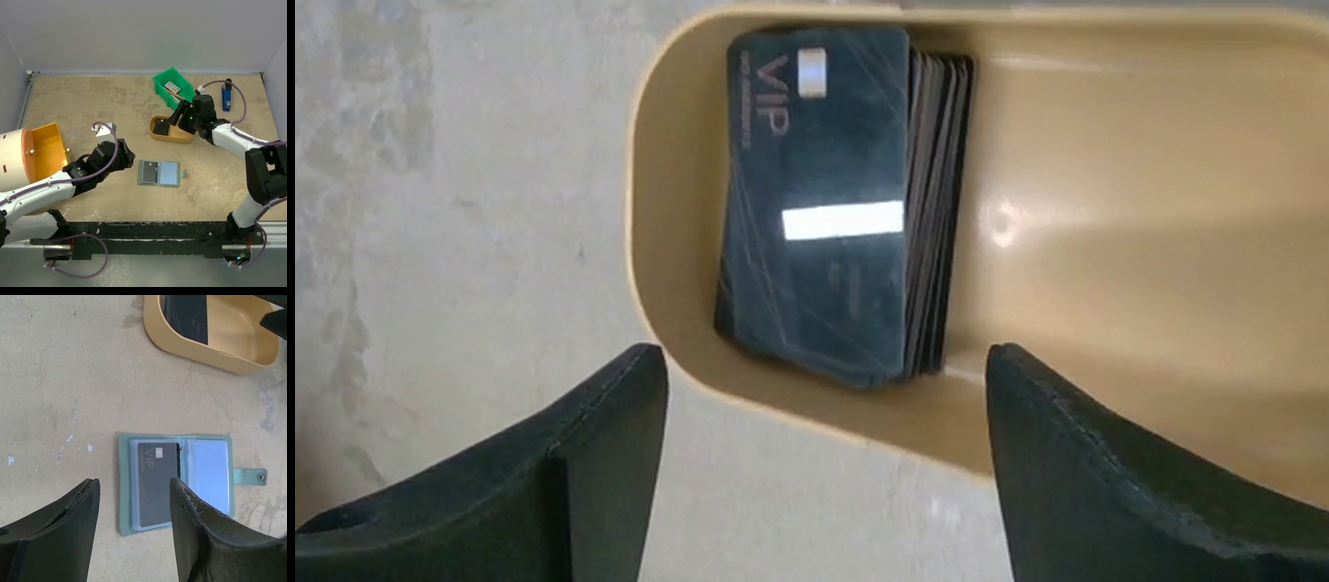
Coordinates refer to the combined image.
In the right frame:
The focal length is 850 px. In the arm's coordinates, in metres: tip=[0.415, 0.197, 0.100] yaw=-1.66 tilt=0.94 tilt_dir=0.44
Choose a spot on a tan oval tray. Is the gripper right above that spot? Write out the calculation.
Tan oval tray: at (1236, 281)
Going straight down, the gripper lands at: (1006, 300)
Offset right in the image ~ 0.053 m
Offset up in the image ~ 0.009 m
Image right, in the arm's axes = (cos(yaw), sin(yaw)) = (cos(-1.66), sin(-1.66)) = (-0.089, -0.996)
Image up, in the arm's axes = (-sin(yaw), cos(yaw)) = (0.996, -0.089)
Move = offset right * image right + offset up * image up = 0.053 * (-0.089, -0.996) + 0.009 * (0.996, -0.089) = (0.004, -0.054) m
New position = tip + move = (0.415, 0.197) + (0.004, -0.054) = (0.419, 0.143) m
Distance to move = sqrt(0.004**2 + (-0.054)**2) = 0.054 m
Lined up (within 0.02 m)? 0.054 >= 0.02, so no
